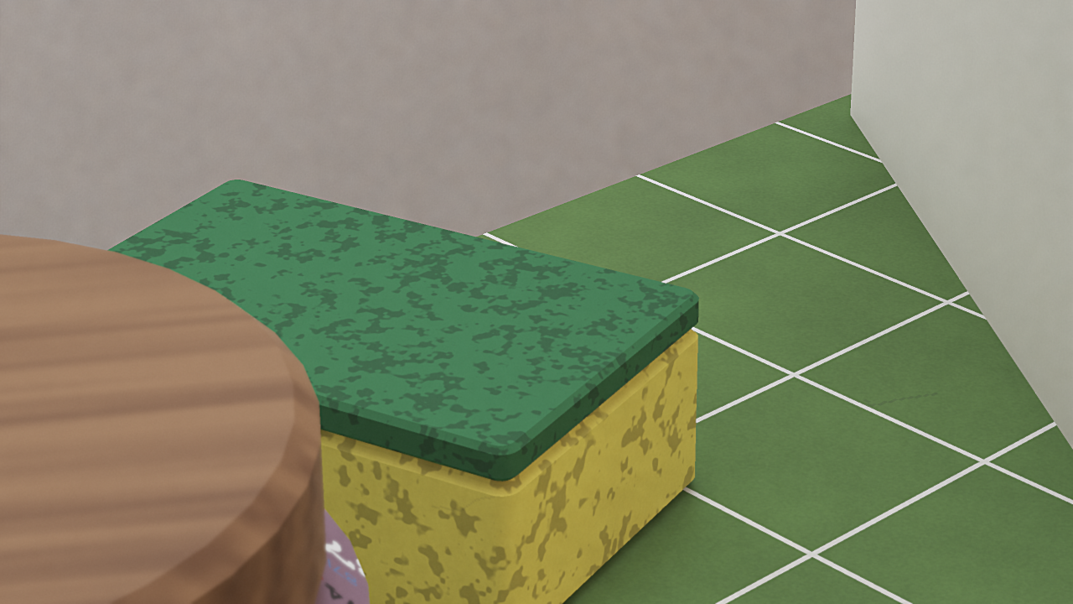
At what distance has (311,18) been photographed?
80.7 centimetres

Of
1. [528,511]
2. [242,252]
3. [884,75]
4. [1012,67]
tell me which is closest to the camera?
[528,511]

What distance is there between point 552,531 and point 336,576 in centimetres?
17.9

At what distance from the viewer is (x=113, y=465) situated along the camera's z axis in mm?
196

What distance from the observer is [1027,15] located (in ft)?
1.50

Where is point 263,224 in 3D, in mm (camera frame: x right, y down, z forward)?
(-48, -14, 446)

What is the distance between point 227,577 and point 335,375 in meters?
0.21

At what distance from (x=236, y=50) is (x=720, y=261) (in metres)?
0.31

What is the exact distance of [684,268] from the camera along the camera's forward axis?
515 mm

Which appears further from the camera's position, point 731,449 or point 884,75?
point 884,75

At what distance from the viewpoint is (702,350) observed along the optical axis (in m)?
0.48

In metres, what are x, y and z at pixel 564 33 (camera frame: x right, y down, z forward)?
(0.010, -0.093, 0.888)

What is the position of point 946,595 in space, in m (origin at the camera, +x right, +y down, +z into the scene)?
(0.065, 0.047, 0.405)

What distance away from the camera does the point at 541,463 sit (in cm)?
38.5

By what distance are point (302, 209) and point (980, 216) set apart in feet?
0.44

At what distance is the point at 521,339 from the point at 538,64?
1.595 ft

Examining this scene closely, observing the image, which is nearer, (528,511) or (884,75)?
(528,511)

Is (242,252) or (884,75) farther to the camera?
(884,75)

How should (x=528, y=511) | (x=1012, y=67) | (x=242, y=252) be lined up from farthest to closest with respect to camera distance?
(x=1012, y=67)
(x=242, y=252)
(x=528, y=511)

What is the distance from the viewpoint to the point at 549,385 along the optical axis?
0.39m

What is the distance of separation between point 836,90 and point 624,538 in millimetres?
608

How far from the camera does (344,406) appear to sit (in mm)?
387

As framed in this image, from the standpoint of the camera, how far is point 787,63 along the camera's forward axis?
0.98 metres
